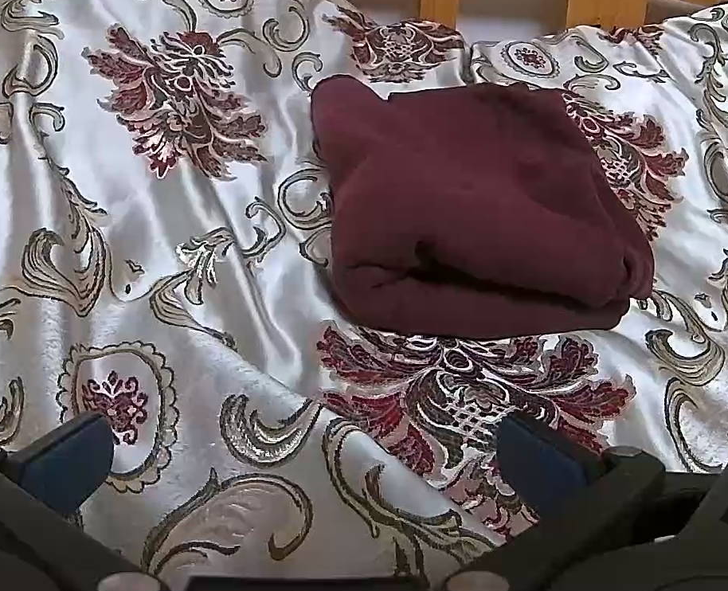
does the camera sit more than 15 centimetres from the satin bedspread at (58, 218)
Don't guess: give "absent" if it isn't shown.
Yes
Along the viewing direction, how far away is the spot at (225, 183)?
40.8 centimetres
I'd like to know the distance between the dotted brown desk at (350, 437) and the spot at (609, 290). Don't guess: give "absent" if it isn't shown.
absent
Tell me if the spot at (682, 90) is nearer to the camera than 20 centimetres.
No
Locate the dark maroon garment and estimate the distance from the camera (cm). Don't guess: give "absent" if it isn't shown.
(472, 201), 30.5 centimetres
